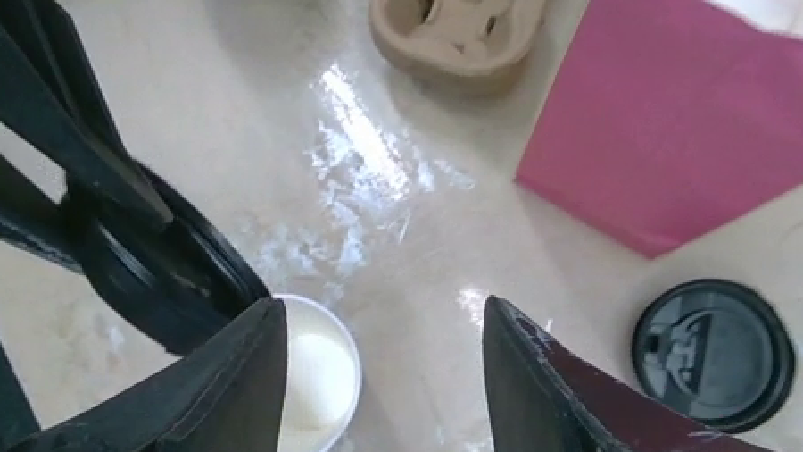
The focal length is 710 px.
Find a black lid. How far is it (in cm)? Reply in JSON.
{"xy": [711, 351], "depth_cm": 42.6}
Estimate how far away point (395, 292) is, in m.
0.470
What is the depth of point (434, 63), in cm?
42.5
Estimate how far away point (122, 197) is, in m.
0.205
